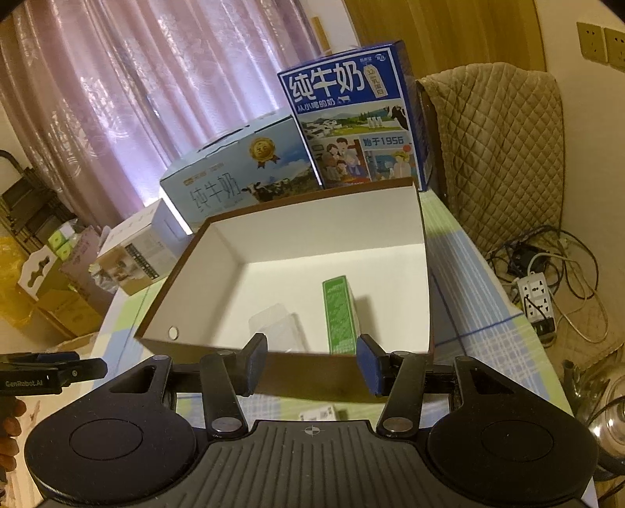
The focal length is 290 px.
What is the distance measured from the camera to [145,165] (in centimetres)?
136.0

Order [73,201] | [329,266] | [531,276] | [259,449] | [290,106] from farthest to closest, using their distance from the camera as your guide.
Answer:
[73,201]
[531,276]
[290,106]
[329,266]
[259,449]

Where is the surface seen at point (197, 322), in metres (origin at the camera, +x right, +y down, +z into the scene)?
(-0.179, 0.081, 0.428)

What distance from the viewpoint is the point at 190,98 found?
1170 mm

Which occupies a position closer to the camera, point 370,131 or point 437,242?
point 437,242

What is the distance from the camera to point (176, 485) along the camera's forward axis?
3.7 centimetres

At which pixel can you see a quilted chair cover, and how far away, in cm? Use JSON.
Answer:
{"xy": [500, 156], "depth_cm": 54.6}

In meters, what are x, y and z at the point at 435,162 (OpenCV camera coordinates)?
(0.270, -0.237, 0.571)

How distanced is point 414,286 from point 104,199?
6.045ft

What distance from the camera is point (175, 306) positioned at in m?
0.39

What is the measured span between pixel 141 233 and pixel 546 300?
35.65 inches

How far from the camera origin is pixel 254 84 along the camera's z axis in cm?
117.1

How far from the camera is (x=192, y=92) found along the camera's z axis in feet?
3.78

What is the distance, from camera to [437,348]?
30.7 cm

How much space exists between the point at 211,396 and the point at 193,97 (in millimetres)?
1520

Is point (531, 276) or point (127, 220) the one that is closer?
point (531, 276)

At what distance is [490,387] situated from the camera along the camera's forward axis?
0.229 feet

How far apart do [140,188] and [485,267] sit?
1719 millimetres
